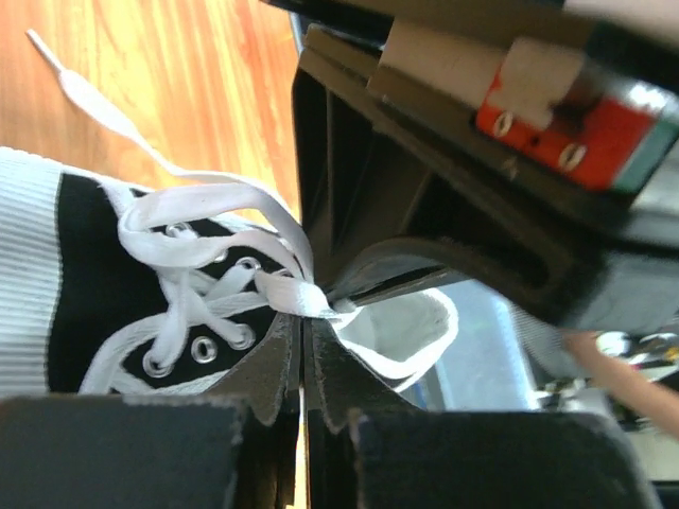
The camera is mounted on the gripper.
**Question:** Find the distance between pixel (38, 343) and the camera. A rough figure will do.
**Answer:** 11cm

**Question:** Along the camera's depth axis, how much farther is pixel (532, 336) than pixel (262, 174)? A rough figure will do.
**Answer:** 72cm

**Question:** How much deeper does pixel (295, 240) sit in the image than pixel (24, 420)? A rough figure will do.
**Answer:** 10cm

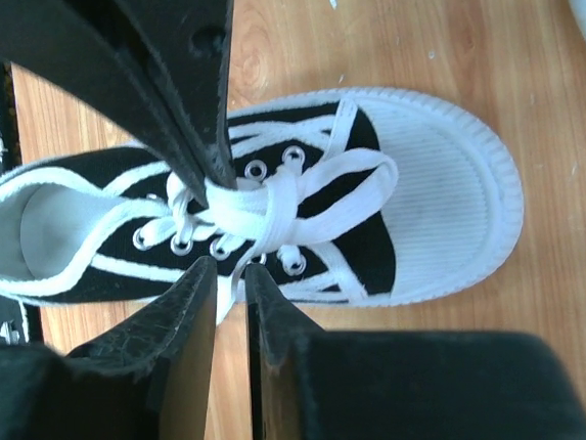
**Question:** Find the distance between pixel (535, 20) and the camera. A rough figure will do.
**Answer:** 19cm

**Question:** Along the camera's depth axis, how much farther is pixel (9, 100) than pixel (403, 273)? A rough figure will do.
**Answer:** 11cm

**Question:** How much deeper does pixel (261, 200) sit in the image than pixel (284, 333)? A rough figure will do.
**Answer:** 5cm

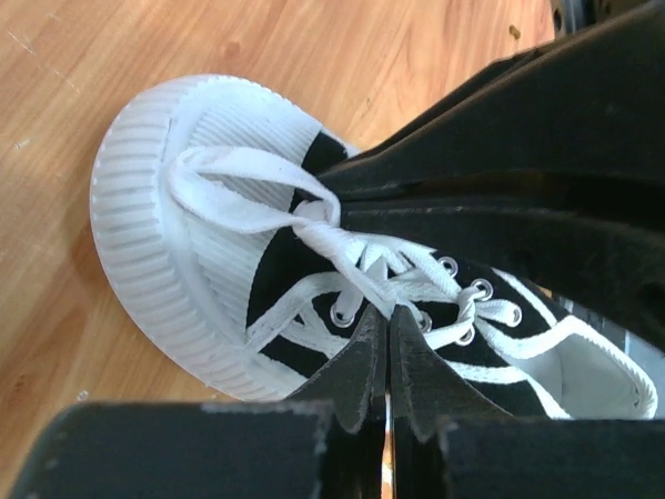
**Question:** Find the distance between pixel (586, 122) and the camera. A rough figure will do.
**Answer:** 7cm

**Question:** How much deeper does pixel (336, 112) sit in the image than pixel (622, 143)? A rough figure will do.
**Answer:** 16cm

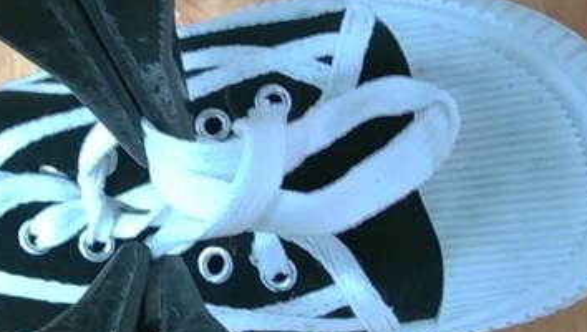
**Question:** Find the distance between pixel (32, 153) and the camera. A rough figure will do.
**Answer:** 17cm

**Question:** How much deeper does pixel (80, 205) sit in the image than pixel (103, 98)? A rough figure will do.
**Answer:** 4cm

